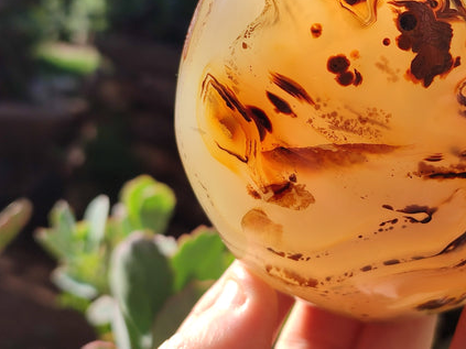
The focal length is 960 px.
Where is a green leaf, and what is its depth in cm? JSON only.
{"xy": [140, 281], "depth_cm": 44.1}
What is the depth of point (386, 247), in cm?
38.7
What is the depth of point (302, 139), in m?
0.38
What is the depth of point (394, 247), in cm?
38.7
